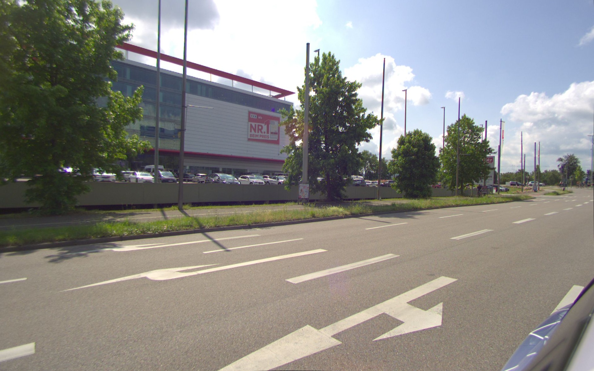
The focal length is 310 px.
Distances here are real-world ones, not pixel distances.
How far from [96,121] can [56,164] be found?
241cm

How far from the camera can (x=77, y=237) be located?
7.73 m

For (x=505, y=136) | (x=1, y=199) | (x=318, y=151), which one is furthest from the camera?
(x=505, y=136)

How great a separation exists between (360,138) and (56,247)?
64.2 ft

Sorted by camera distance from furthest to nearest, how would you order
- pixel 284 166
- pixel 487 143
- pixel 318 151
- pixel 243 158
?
pixel 243 158, pixel 487 143, pixel 284 166, pixel 318 151

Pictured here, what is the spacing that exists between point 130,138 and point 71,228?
715 centimetres

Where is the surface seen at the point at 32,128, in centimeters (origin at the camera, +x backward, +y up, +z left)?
(-1040, 174, 883)

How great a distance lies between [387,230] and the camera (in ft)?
33.2

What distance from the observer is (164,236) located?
867 centimetres

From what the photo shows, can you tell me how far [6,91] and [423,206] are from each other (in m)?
20.2

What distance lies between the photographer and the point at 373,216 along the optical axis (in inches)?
580

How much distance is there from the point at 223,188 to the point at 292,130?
651 centimetres

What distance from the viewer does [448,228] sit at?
10.6 m

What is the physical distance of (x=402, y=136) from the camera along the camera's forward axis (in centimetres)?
3172

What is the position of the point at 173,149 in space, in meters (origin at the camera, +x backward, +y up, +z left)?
(-72.38, 7.30, 28.17)

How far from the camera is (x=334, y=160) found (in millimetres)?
19197

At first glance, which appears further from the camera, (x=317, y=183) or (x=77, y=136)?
(x=317, y=183)

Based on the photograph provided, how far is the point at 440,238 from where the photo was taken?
338 inches

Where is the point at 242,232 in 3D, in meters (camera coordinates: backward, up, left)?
(-9.74, -1.54, 1.60)

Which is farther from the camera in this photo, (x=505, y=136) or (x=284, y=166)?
(x=505, y=136)

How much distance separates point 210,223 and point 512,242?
8.71m

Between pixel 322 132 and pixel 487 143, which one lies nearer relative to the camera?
pixel 322 132

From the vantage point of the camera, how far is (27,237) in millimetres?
7201
